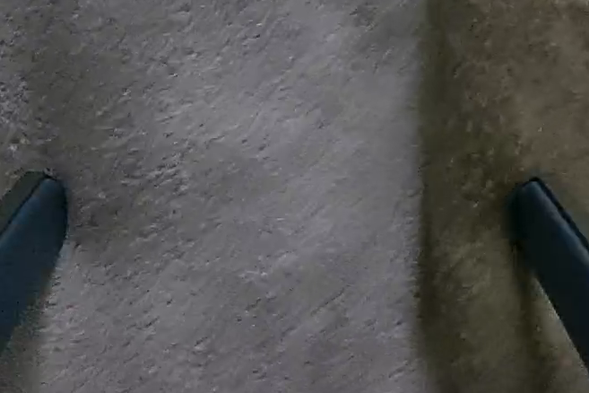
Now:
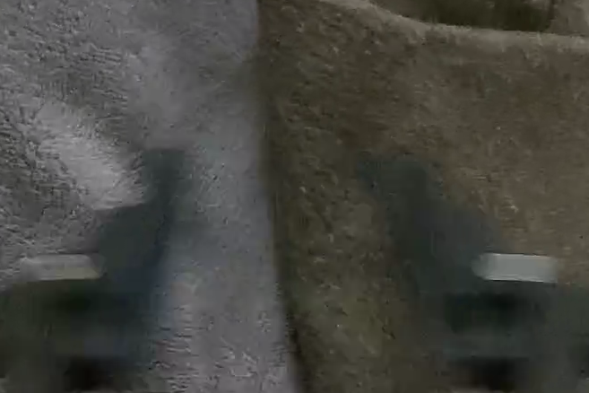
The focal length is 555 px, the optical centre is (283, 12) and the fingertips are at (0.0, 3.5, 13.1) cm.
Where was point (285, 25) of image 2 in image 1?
out of view
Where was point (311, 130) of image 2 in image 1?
[481, 66]
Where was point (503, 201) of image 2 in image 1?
out of view
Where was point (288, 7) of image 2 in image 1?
out of view
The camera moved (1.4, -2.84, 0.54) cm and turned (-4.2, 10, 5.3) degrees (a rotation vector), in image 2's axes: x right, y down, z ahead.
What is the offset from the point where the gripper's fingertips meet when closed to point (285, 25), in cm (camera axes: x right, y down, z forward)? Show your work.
Same point in image 1: out of view, so can't triangulate
Estimated depth ≈ 13.8 cm
Right of the camera = (x − centre x) × depth / focal length = (285 − 283) × 13.8 / 555 = 0.0 cm
Down from the camera = (y − centre y) × depth / focal length = (25 − 12) × 13.8 / 555 = 0.3 cm
Offset = (right, down, depth) − fingertips = (0.0, 0.3, 13.8) − (0.0, 3.5, 13.1) = (0.0, -3.2, 0.7) cm
Between the fingers? no
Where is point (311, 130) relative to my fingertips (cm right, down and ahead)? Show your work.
Same point in image 1: (481, 66)
Lens distortion: small
Without the rotation = (481, 66) rotated by (4.2, -10, -5.3) degrees = (379, 10)
Parallax in y = 10 − 130 = -120 px
Pixels from centre = 10 − 12 = -2 px
Depth = (focal length × move down − pixels from centre × move ahead) / parallax = (555 × (-2.84) − (-2) × 0.54) / (-120) = (-1576.2 − (-1.08)) / (-120) = -1575.12 / (-120) = 13.1 cm
Right of the camera = (x − centre x) × depth / focal length = (311 − 283) × 13.1 / 555 = 0.7 cm
Down from the camera = (y − centre y) × depth / focal length = (130 − 12) × 13.1 / 555 = 2.8 cm
Offset = (right, down, depth) − fingertips = (0.7, 2.8, 13.1) − (0.0, 3.5, 13.1) = (0.7, -0.7, 0.0) cm
Between the fingers? yes
